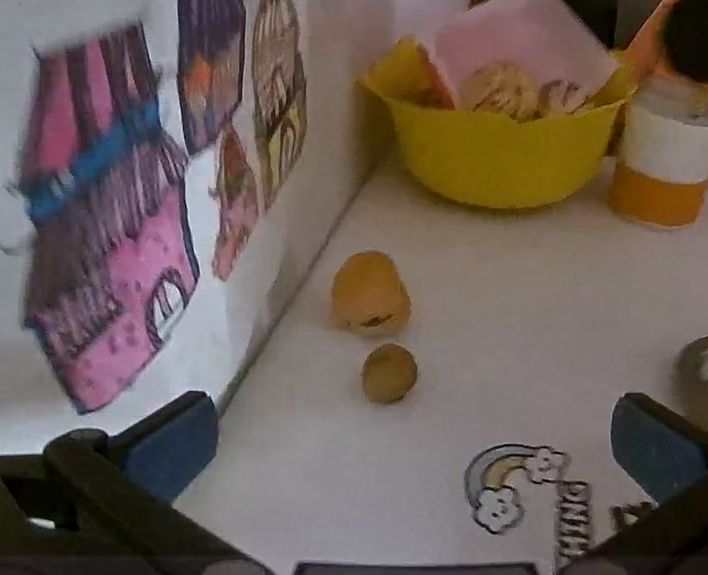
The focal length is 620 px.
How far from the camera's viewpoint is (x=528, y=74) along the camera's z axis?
390 millimetres

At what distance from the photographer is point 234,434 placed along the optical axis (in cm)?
28.1

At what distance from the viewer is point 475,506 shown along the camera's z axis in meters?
0.25

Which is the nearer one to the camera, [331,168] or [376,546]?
[376,546]

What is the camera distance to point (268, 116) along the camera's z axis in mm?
275

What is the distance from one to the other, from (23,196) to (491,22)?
0.38 m

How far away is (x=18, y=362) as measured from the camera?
147mm

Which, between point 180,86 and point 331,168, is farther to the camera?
point 331,168

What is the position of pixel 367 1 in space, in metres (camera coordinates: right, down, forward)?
(0.007, -0.220, 0.441)

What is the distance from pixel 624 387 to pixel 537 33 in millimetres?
286

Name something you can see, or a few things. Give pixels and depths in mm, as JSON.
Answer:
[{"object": "table", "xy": [576, 302], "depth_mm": 367}, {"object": "orange-and-white jar", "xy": [663, 169], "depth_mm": 416}, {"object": "yellow bowl", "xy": [501, 153], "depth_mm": 400}]

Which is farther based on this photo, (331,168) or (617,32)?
(617,32)

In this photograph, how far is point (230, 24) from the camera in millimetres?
211

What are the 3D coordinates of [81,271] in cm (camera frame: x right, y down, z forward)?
(-7.8, -0.4, 16.5)

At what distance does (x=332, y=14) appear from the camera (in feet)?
1.20

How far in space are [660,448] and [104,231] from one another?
0.506 ft

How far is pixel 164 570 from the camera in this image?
0.06m

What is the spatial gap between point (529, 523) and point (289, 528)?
0.324 feet
